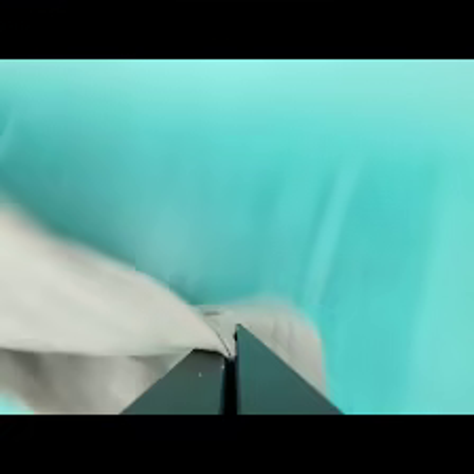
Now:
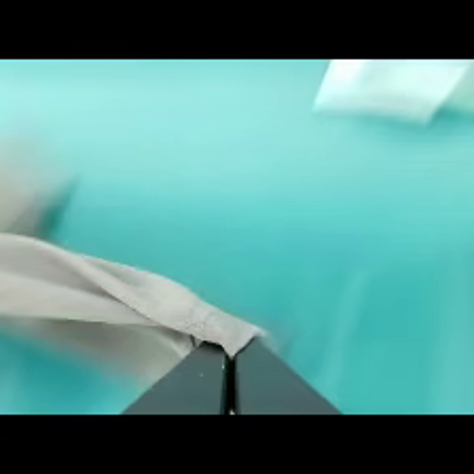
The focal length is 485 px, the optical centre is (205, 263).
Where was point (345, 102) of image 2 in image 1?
out of view
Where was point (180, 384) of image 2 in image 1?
on the gripper
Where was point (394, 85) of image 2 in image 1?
out of view
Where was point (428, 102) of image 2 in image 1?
out of view
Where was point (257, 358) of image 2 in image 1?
on the gripper
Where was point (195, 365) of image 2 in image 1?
on the gripper
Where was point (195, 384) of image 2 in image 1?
on the gripper
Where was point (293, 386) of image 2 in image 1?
on the gripper
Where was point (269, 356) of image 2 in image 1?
on the gripper
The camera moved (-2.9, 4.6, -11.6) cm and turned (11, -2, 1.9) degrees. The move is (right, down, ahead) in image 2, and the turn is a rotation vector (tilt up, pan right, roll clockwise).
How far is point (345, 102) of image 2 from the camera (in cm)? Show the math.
Match in image 1: out of view, so can't triangulate
Depth ≈ 64.4 cm
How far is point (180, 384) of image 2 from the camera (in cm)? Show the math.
Match in image 1: it moves with the camera, so can't triangulate
Depth ≈ 12.0 cm
